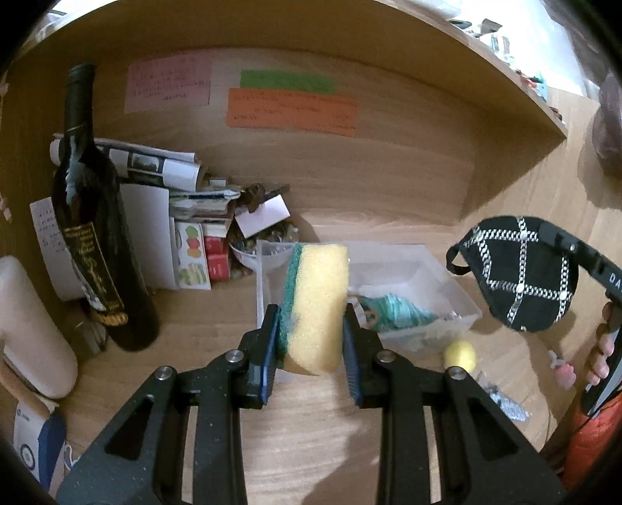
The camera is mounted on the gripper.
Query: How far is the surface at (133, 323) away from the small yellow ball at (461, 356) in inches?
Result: ~14.5 inches
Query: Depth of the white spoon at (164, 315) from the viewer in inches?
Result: I can't answer that: there isn't a white spoon in the photo.
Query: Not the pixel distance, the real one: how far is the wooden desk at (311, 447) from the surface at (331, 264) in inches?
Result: 6.9 inches or so.
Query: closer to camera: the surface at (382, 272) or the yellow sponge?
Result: That's the yellow sponge.
